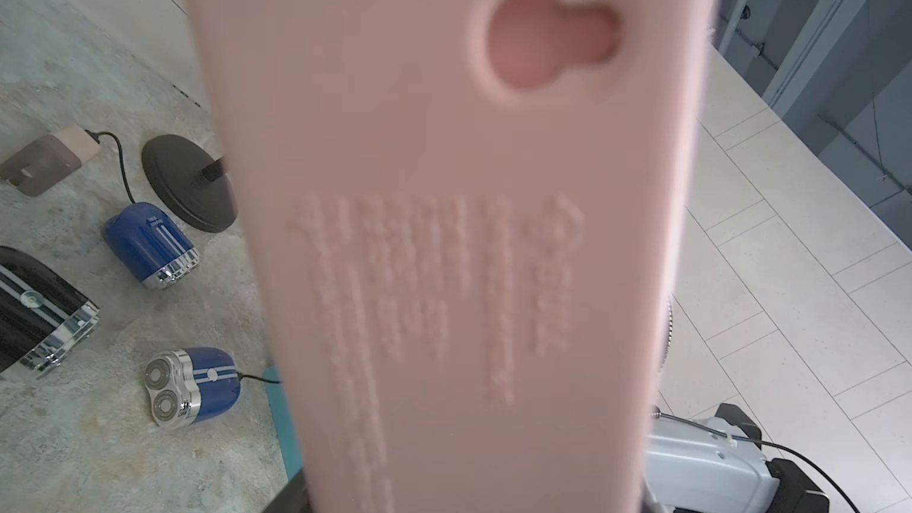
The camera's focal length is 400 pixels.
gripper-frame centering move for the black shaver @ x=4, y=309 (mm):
left: 252 and down: 44
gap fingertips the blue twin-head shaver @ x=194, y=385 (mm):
295
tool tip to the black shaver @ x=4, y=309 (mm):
283
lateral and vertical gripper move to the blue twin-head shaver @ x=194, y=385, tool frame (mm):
left: 201 and down: 143
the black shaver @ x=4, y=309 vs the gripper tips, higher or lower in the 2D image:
higher
